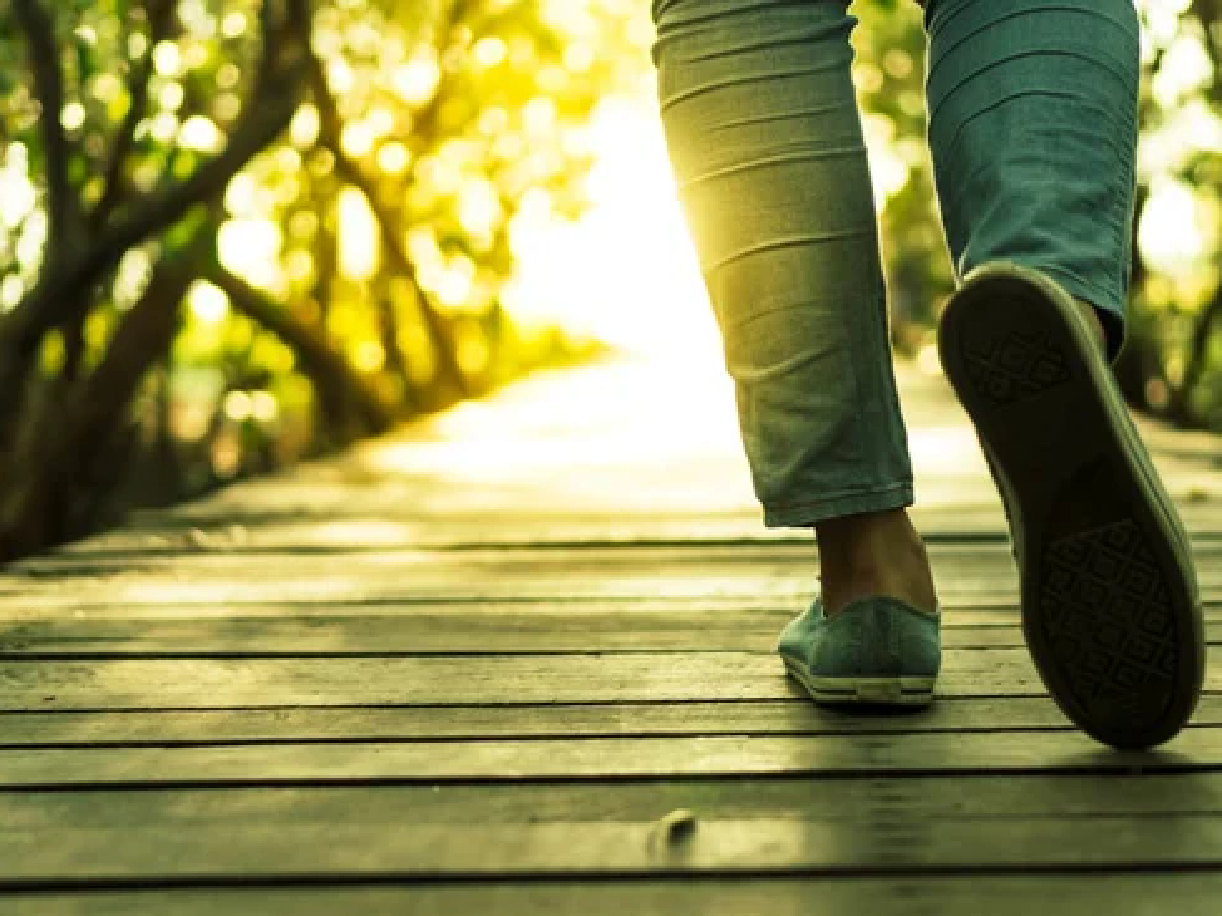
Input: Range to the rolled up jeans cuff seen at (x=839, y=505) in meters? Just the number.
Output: 2.30
